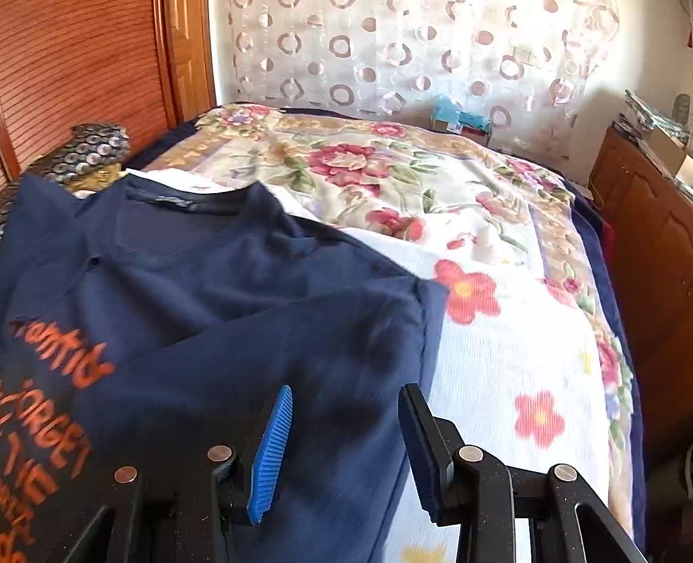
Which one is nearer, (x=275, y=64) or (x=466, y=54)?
(x=466, y=54)

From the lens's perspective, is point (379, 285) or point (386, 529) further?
point (379, 285)

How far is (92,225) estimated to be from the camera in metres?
0.22

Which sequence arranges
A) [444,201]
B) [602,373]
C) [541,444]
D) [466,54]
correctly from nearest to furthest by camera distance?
1. [541,444]
2. [602,373]
3. [444,201]
4. [466,54]

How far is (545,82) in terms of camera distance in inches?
47.42

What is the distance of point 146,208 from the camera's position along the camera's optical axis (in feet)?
0.77

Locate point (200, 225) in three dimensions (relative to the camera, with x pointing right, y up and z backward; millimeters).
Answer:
(-102, 41, -211)

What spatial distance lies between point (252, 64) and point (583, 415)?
7.044 feet

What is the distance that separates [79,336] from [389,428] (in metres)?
0.17

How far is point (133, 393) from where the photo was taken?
117 millimetres

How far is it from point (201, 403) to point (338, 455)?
60 mm

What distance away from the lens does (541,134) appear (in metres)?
1.40

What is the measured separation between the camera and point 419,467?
0.246 ft

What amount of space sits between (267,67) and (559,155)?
1.74 metres

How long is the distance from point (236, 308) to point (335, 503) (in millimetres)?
104

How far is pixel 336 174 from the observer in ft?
2.63

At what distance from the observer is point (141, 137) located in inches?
35.91

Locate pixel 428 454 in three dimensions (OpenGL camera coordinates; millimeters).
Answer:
(21, -44, -73)

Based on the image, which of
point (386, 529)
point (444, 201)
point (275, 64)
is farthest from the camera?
point (275, 64)

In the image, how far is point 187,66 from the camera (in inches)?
56.27

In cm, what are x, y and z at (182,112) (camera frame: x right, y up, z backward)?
(-64.9, 69.3, -106.2)

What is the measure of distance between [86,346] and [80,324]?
0.71 inches

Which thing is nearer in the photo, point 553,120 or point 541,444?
point 541,444
